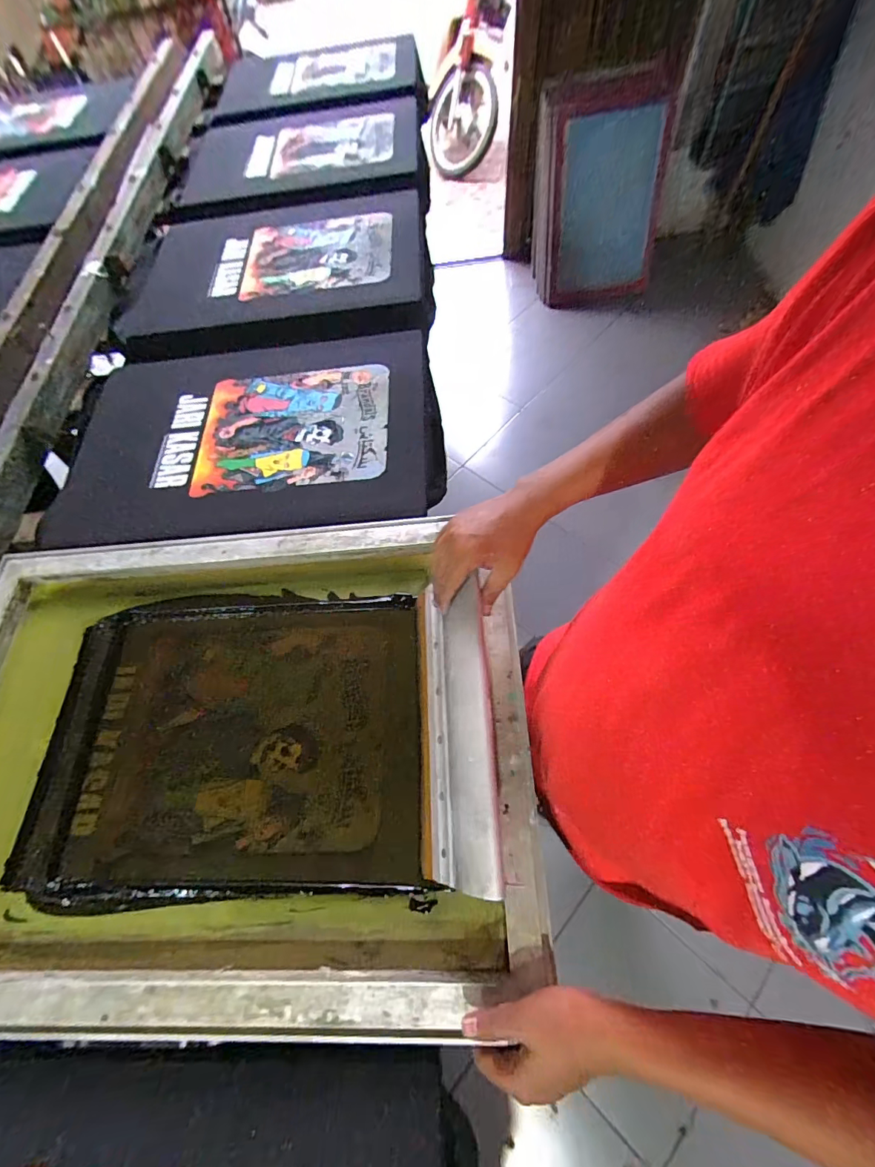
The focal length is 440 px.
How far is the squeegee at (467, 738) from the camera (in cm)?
45.5
